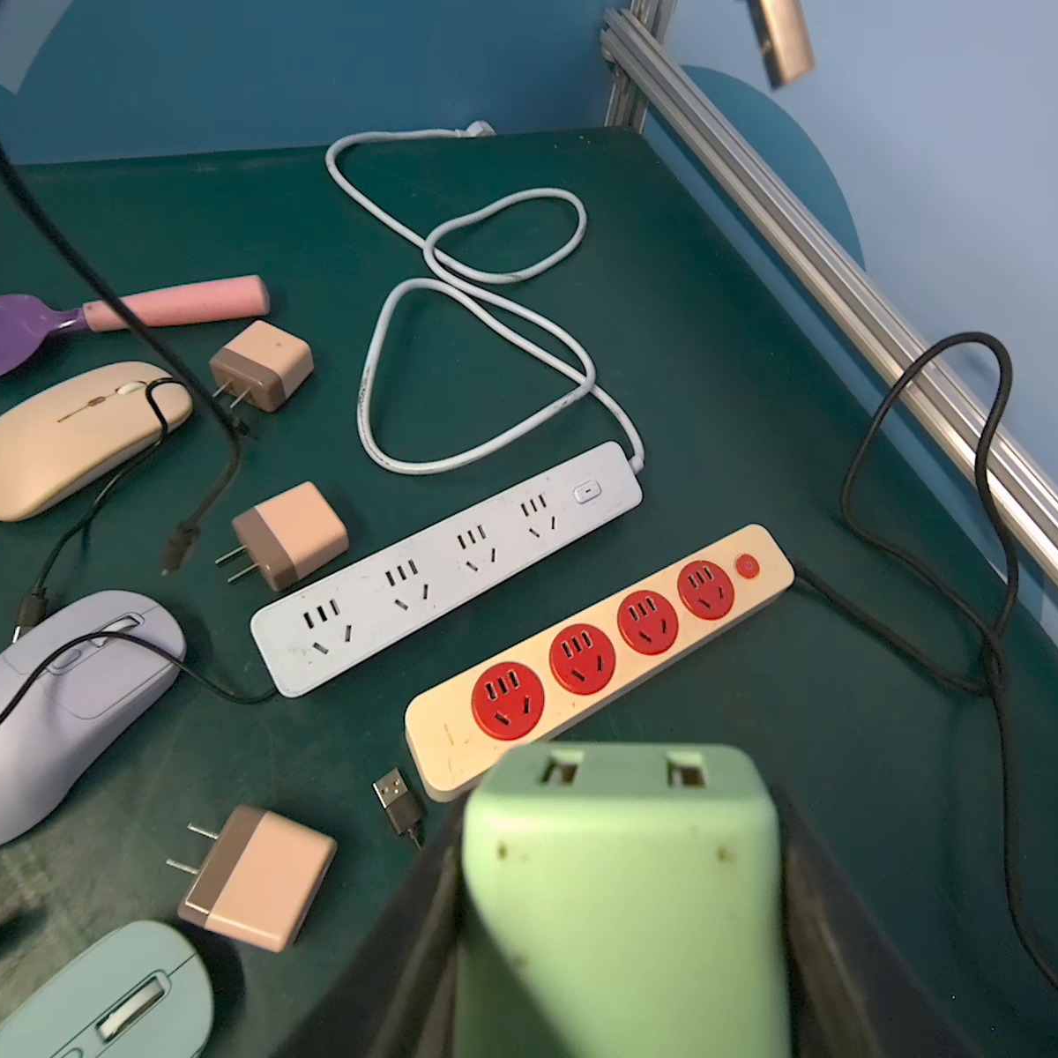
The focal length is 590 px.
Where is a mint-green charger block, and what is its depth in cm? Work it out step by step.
Pixel: (619, 949)
Endpoints: (467, 900), (780, 900)
Span in pixels = 780 - 467 = 313 px
Real span: about 4.1 cm
Distance = focal length * real span / span in pixels = 590 * 4.1 / 313 = 7.7 cm
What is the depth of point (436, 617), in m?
0.330
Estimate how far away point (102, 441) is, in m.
0.345
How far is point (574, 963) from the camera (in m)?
0.075
